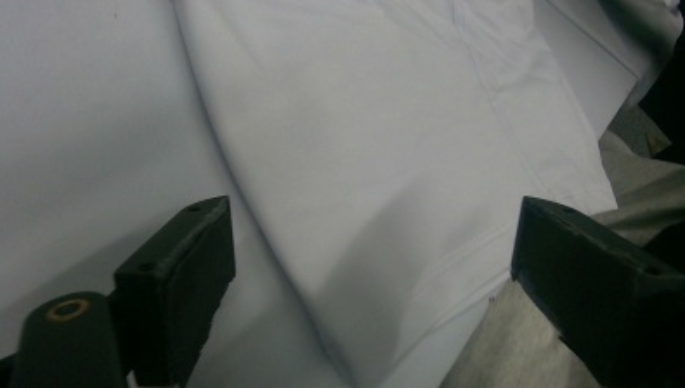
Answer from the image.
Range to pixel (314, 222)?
approximately 12.8 centimeters

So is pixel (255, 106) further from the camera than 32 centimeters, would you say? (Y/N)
N

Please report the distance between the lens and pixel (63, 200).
approximately 10.2 centimeters

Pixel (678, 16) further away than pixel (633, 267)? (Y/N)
Y

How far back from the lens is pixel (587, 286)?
approximately 7.4 centimeters

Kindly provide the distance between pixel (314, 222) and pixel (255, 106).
approximately 4.7 centimeters

